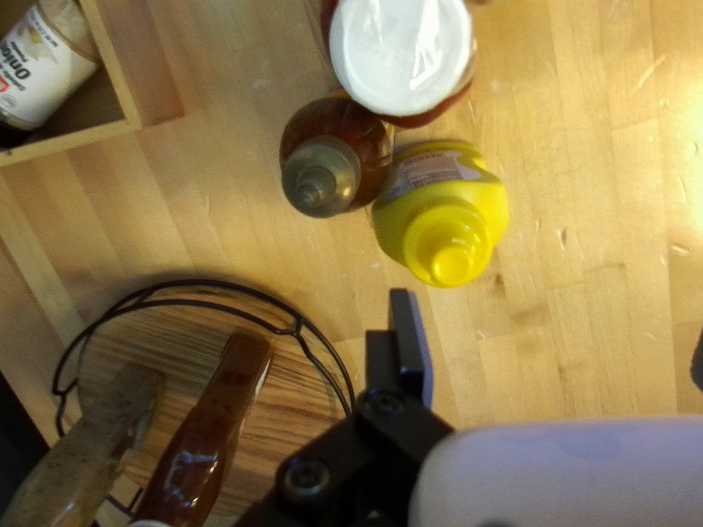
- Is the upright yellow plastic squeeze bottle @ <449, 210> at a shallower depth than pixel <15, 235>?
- Yes.
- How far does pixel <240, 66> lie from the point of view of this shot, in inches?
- 13.3 in.
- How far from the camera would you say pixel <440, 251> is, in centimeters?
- 21.4 cm.
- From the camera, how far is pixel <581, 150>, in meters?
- 0.341 m.
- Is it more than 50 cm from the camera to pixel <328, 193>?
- No.
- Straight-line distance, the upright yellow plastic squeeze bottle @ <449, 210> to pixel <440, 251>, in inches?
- 0.9 in.
